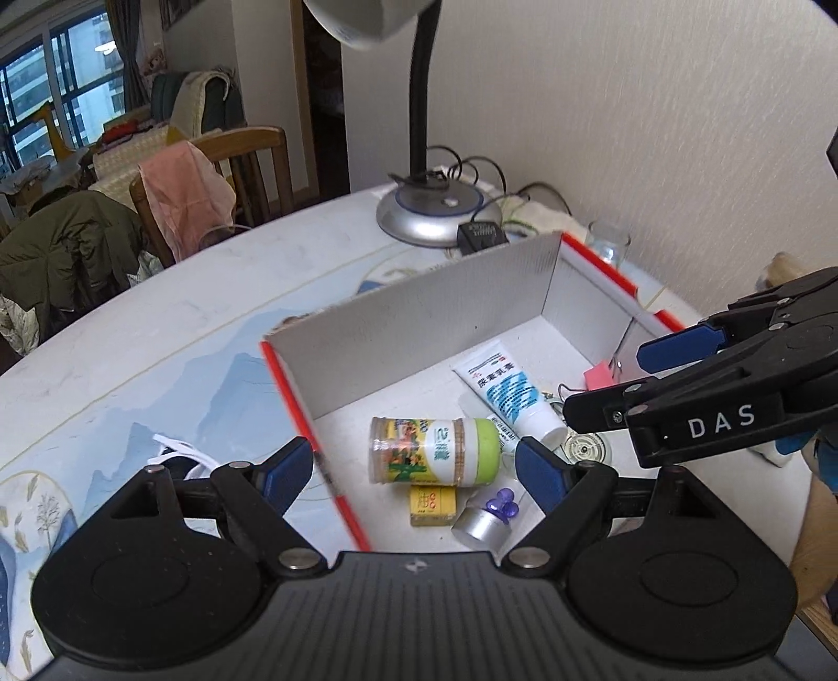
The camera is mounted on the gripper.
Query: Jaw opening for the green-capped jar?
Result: Best guess: 4.3 cm.
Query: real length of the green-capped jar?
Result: My estimate is 8.3 cm.
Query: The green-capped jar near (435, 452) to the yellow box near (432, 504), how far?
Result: approx 4.6 cm
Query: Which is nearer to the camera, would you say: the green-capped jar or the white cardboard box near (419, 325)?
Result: Closer: the green-capped jar
